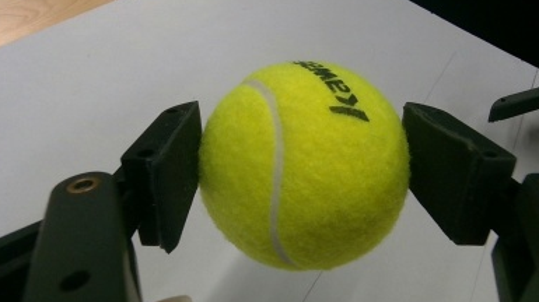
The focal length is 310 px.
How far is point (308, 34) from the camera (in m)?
0.33
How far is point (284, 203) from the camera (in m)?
0.07
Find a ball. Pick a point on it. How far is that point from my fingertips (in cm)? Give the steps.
Where the fingertips would meet: pixel (294, 136), depth ≈ 10.8 cm
Ball: pixel (303, 165), depth ≈ 6.4 cm
Ahead = object depth − fingertip depth = 6.4 − 10.8 = -4.4 cm
Right of the fingertips ≈ 0.0 cm
Down from the fingertips ≈ 0.8 cm
Total distance = √(ahead² + right² + down²) = √((-4.4)² + 0.0² + 0.8²) = 4.5 cm
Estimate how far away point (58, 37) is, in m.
0.26
